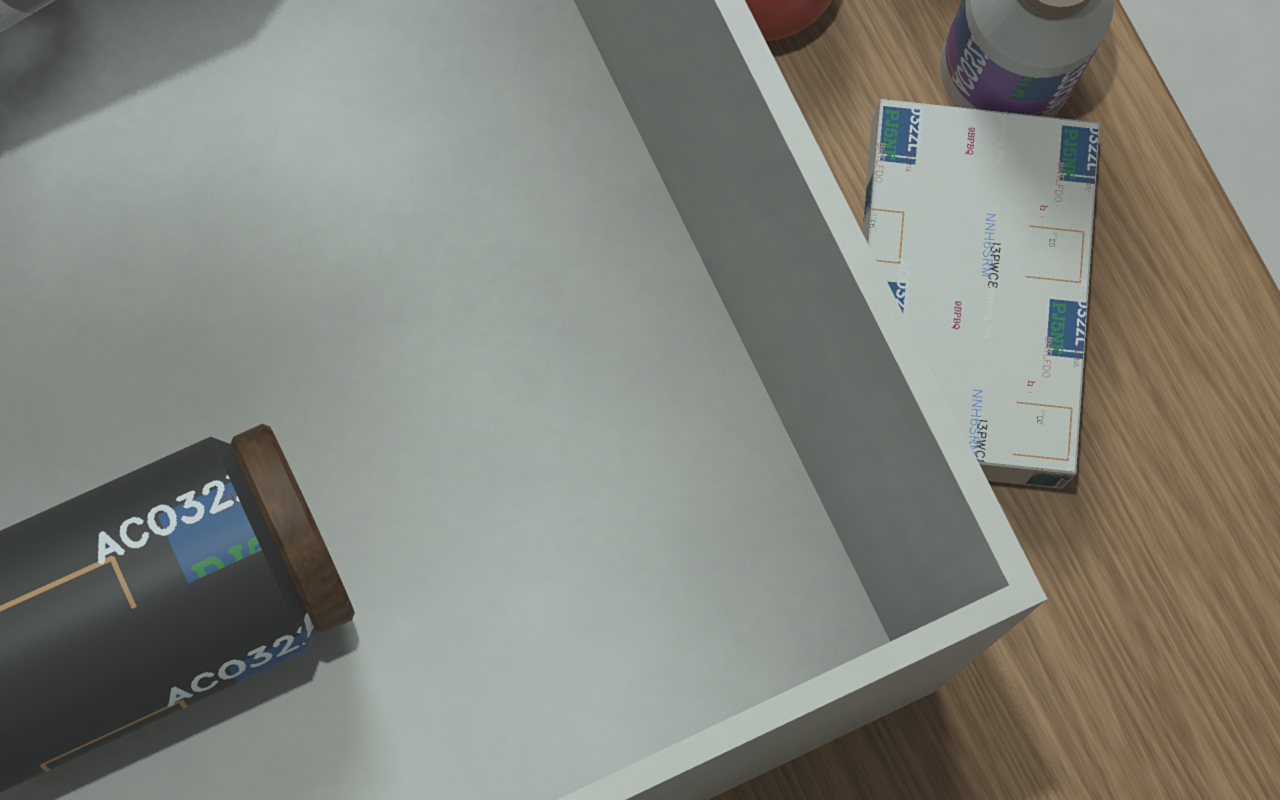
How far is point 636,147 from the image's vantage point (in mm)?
1102

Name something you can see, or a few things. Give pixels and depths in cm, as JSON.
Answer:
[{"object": "box", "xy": [991, 270], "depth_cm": 107.1}]

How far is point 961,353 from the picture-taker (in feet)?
3.490

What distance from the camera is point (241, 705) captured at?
3.448 feet

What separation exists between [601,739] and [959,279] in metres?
0.210

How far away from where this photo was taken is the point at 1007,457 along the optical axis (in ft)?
3.466

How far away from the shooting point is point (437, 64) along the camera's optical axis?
110.6cm

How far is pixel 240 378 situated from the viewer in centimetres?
107.7

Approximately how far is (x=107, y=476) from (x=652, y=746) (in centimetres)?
21.9

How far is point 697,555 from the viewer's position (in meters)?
1.070

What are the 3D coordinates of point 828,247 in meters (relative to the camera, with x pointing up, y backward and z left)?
(0.046, -0.885, -0.056)

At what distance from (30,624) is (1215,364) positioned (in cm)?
44.1

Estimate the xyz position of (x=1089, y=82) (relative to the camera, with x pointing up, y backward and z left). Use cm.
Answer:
(12.0, -111.9, -17.0)

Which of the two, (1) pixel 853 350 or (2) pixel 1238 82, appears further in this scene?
(2) pixel 1238 82

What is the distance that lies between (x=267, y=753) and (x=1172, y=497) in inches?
13.46

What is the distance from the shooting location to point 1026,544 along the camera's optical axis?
42.50 inches

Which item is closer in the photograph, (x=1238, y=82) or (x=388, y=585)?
(x=388, y=585)
